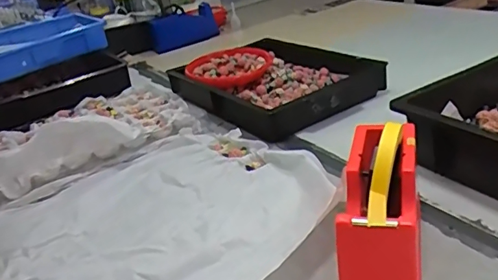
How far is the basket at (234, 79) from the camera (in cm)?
105.2
